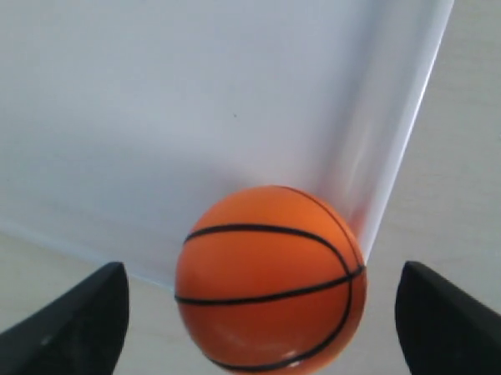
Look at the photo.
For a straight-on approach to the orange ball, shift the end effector 0.2 cm right and 1.1 cm up.
